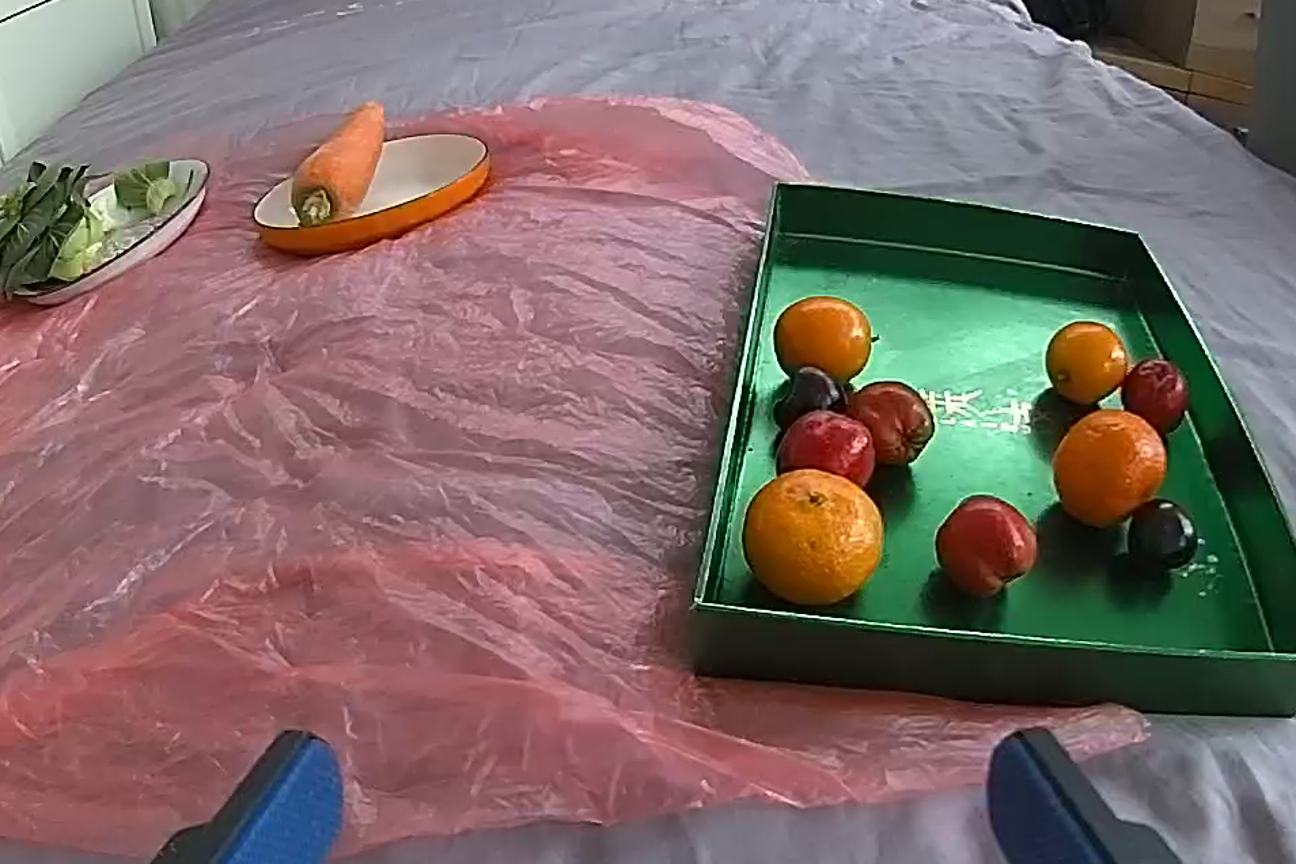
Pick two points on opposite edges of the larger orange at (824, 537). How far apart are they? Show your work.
Physical size: about 4.4 cm
Endpoints: (743, 537), (882, 537)
Apparent size = 882 - 743 = 139 px
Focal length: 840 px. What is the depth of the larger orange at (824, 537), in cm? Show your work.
Distance from the camera = focal length * physical size / apparent size = 840 * 4.4 / 139 = 26.6 cm
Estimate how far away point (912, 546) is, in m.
0.285
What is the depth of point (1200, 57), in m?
1.245
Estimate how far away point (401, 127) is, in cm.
59.5
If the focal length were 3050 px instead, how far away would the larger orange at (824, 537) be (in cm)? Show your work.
Distance from the camera = focal length * physical size / apparent size = 3050 * 4.4 / 139 = 96.5 cm
